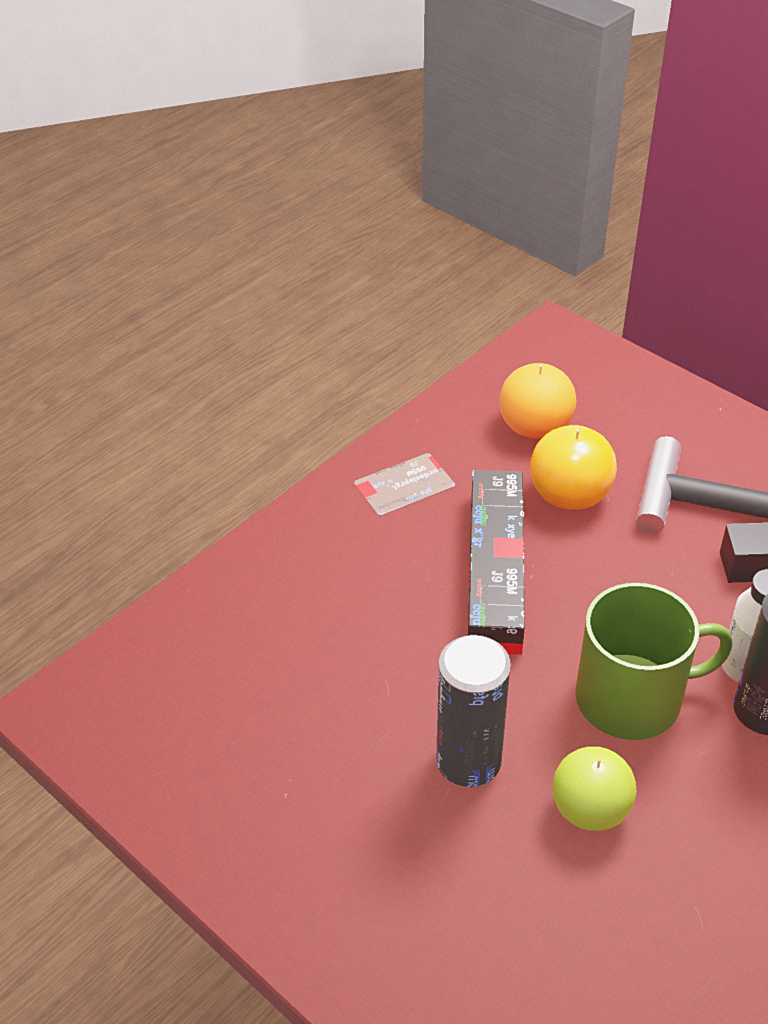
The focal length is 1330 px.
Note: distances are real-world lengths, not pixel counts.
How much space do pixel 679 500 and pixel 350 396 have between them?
141.8 cm

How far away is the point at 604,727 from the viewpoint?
1.10 metres

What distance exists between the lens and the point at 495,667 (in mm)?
984

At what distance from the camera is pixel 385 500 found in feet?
4.25

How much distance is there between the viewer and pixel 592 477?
1.23 m

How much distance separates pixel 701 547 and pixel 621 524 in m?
0.08

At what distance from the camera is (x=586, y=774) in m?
1.01

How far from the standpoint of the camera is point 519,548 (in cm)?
119.9

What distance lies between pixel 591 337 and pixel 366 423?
3.747 ft

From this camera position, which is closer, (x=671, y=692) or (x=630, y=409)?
(x=671, y=692)

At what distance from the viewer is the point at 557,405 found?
1.31 meters

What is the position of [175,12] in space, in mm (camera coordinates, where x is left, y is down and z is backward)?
(512, -1227, -3279)

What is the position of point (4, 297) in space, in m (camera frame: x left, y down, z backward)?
(0.818, -0.463, -2.878)

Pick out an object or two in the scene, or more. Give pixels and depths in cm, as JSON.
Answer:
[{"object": "can", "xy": [471, 710], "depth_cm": 99.0}, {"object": "hammer", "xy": [688, 490], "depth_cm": 127.1}]

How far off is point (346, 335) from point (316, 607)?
163.5cm

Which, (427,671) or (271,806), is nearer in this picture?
(271,806)

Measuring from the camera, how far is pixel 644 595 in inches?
43.24
